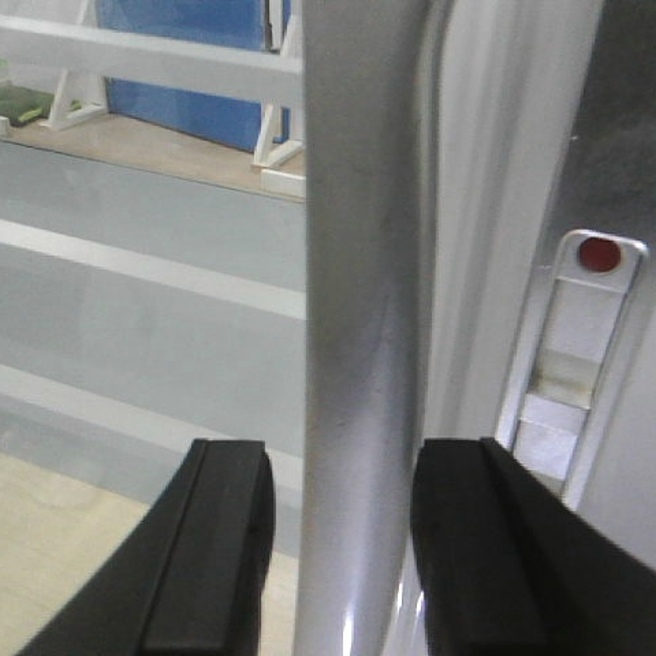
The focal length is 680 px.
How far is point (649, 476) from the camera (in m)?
0.264
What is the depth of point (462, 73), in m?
0.211
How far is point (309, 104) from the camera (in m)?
0.128
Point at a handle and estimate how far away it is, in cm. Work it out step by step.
Position in the image: (354, 274)
Endpoints: (308, 327), (426, 328)
Span in pixels = sqrt((426 - 308)^2 + (328 - 327)^2) = 118 px
Physical span ≈ 2.4 cm
Distance from the camera = focal length * physical span / span in pixels = 680 * 2.4 / 118 = 13.8 cm
